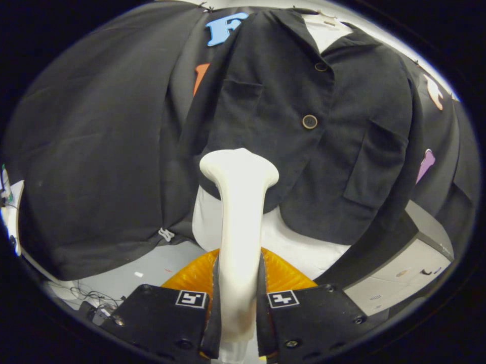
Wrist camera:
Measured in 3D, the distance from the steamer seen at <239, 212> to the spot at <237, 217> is 5 mm.
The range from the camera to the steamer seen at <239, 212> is 125 mm.
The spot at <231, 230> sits 118 mm from the camera.
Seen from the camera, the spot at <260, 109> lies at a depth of 236 mm.
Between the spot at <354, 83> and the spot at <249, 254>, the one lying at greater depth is the spot at <354, 83>.
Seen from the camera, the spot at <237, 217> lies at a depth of 123 mm.
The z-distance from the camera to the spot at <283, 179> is 247 mm.
